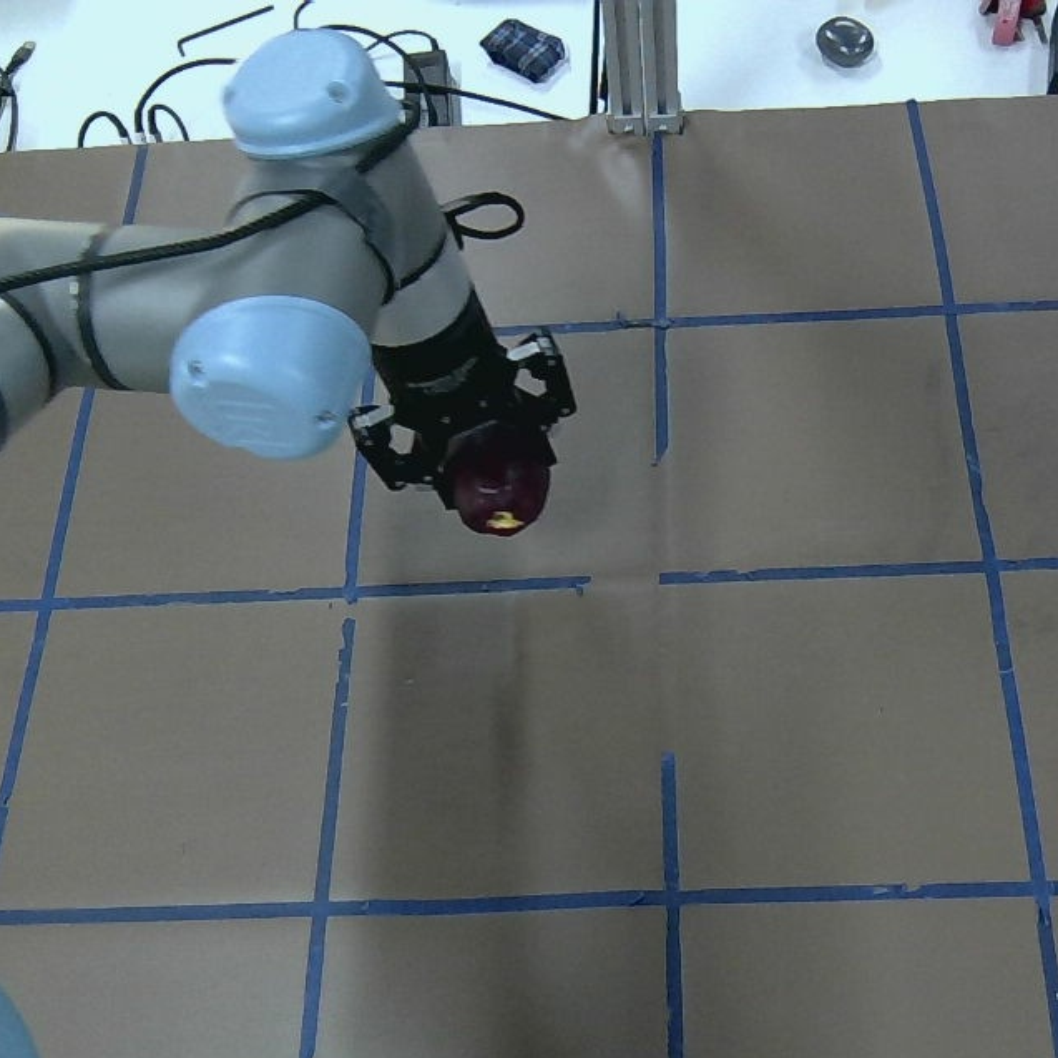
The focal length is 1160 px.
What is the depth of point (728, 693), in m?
0.842
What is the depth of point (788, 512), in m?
0.900
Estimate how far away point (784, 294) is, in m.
0.989
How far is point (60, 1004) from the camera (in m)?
0.776
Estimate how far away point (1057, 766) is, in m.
0.807
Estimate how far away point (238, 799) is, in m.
0.832
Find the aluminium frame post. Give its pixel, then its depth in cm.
(638, 37), 97.2 cm
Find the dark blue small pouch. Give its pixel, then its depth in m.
(525, 50), 1.209 m
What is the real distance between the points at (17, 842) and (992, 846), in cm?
68.7
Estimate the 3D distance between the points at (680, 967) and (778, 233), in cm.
62.1
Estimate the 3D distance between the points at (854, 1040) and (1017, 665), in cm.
28.8
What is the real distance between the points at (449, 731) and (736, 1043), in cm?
29.2
